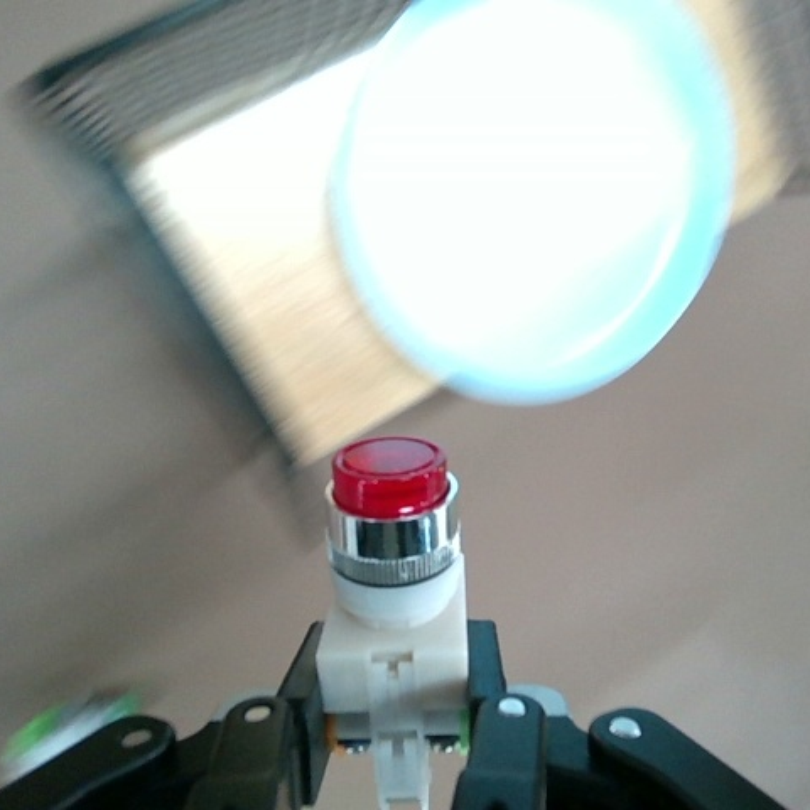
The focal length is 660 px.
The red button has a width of 2.2 cm.
